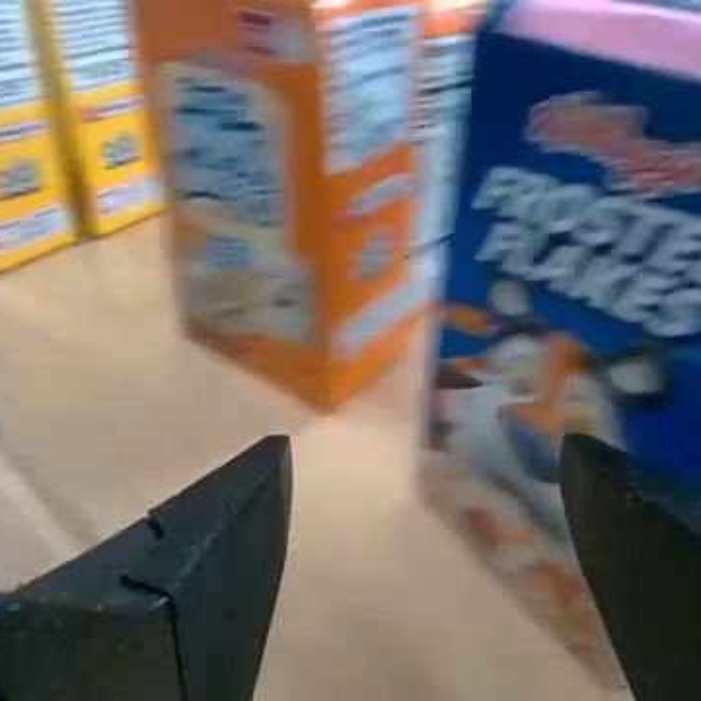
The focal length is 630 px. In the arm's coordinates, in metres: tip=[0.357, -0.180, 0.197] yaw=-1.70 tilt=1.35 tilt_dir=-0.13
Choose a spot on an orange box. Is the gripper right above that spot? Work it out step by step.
Orange box: pixel (277, 76)
Going straight down, the gripper lands at: (413, 653)
Gap right in the picture ≈ -0.035 m
Gap up in the picture ≈ 0.079 m
Picture right, in the arm's axes = (cos(yaw), sin(yaw)) = (cos(-1.70), sin(-1.70)) = (-0.129, -0.992)
Picture up, in the arm's axes = (-sin(yaw), cos(yaw)) = (0.992, -0.129)
Move = gap right · picture right + gap up · picture up = -0.035 · (-0.129, -0.992) + 0.079 · (0.992, -0.129) = (0.083, 0.025) m
New position = tip + move = (0.357, -0.180) + (0.083, 0.025) = (0.440, -0.155) m
Length of the move = √(0.083² + 0.025²) = 0.087 m
Lined up (within 0.02 m)? 0.087 ≥ 0.02, so no
